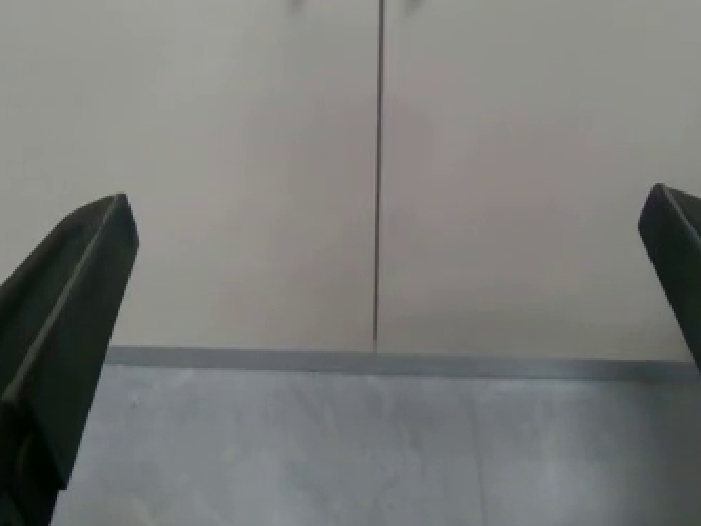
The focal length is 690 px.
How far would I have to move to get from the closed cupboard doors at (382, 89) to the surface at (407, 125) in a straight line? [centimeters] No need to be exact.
4 centimeters

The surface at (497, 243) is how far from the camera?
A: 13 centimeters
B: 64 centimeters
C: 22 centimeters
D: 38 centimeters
B: 64 centimeters

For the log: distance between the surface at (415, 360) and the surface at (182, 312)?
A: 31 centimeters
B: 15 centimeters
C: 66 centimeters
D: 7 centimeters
A: 31 centimeters

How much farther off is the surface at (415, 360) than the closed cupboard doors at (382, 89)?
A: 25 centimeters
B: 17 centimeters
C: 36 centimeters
C: 36 centimeters

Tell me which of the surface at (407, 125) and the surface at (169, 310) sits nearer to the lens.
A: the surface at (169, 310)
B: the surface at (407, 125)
B: the surface at (407, 125)

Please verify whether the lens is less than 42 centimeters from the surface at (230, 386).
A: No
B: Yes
A: No

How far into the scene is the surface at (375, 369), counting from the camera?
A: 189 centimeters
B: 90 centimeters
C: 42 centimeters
B: 90 centimeters

